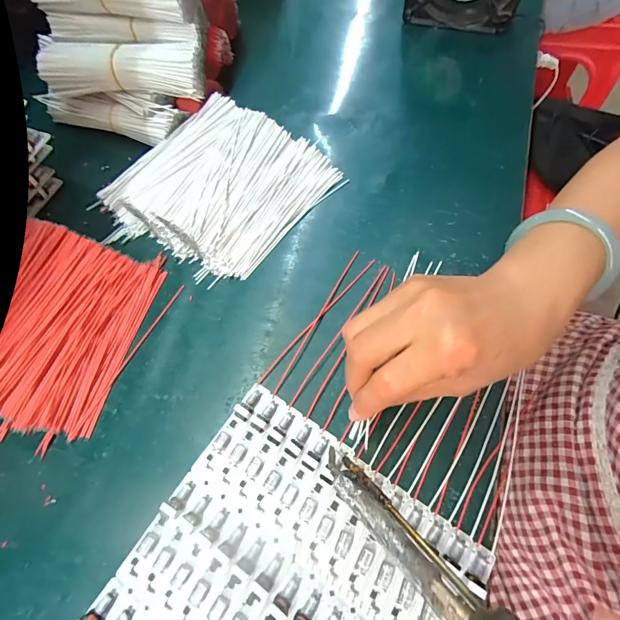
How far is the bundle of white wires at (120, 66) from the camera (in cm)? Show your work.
Edge pixels: (37, 68), (203, 70)
Actual size ≈ 16.0 cm
Size in the image = √((203 − 37)² + (70 − 68)²) = 166 px
Focal length ≈ 370 px
Depth = focal length × actual size ÷ size in the image = 370 × 16.0 ÷ 166 = 35.7 cm
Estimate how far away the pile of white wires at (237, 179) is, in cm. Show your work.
Edge pixels: (109, 243), (249, 108)
Actual size ≈ 18.0 cm
Size in the image = √((249 − 109)² + (243 − 108)²) = 194 px
Depth = focal length × actual size ÷ size in the image = 370 × 18.0 ÷ 194 = 34.3 cm
